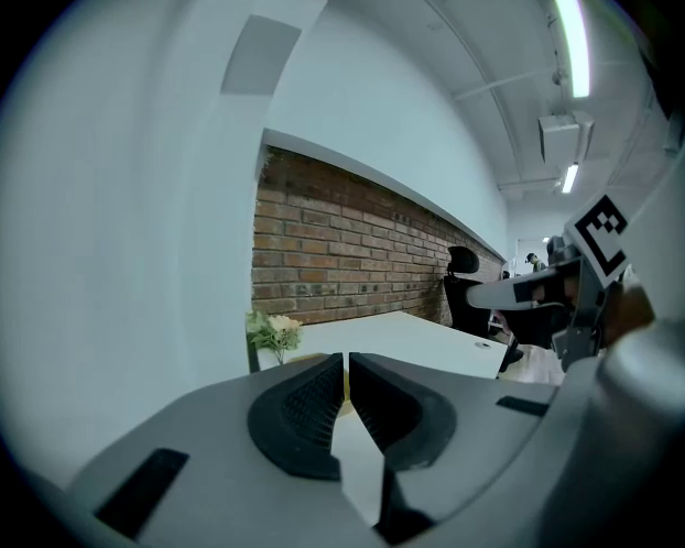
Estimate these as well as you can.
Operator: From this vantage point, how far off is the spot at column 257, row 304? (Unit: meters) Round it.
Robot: Looks like 0.56 meters.
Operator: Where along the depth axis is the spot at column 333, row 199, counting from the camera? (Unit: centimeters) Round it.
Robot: Somewhere near 69 centimeters.
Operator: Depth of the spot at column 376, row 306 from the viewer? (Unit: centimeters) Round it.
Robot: I'd estimate 88 centimeters.
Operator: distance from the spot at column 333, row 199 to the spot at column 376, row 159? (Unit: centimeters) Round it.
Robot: approx 25 centimeters
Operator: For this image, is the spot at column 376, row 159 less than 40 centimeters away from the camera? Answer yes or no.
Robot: No
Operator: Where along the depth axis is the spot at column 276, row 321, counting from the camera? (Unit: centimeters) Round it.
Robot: Approximately 47 centimeters.
